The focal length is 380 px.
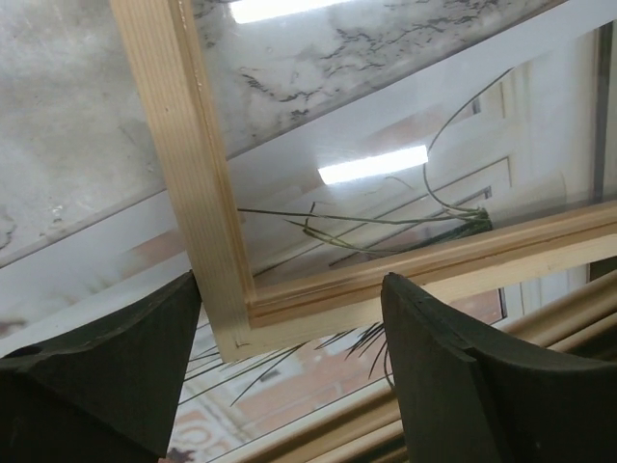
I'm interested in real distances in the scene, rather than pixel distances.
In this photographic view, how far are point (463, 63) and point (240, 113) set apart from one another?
9.5 cm

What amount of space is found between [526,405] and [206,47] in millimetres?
140

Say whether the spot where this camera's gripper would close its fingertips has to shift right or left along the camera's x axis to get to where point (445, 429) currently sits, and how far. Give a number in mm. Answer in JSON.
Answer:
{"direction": "right", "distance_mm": 36}

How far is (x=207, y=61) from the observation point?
0.136 meters

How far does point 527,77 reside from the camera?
16.6 cm

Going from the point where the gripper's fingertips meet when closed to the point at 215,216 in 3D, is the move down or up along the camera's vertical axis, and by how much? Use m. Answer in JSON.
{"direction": "up", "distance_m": 0.026}

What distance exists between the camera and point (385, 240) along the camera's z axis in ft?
0.617

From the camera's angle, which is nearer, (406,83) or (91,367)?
(91,367)

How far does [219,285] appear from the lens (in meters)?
0.145

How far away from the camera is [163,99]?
11.5 cm

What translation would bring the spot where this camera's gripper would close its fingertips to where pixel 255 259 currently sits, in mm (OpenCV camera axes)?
(-19, -8, 27)

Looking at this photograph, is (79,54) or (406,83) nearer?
(79,54)

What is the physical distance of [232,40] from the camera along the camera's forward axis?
0.135m

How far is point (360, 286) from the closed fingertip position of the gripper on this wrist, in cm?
3.7

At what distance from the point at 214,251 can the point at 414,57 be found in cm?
11.1

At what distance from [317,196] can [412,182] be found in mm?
46

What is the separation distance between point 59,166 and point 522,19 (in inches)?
7.66

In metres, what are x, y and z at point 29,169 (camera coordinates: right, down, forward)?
(-0.105, -0.025, 0.138)

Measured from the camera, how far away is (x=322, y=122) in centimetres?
15.5

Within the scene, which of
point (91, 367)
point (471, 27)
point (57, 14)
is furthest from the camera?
point (471, 27)

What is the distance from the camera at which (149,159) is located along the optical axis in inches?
5.80

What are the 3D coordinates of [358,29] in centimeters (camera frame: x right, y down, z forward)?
(1.8, -7.9, 14.3)

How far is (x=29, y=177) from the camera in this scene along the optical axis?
0.459 ft

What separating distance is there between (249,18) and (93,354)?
0.118 m

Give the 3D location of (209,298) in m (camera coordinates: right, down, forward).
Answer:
(-0.040, 0.024, 0.147)

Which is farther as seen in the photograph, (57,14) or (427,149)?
(427,149)

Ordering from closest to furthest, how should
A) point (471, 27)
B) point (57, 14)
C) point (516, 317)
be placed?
point (57, 14)
point (471, 27)
point (516, 317)
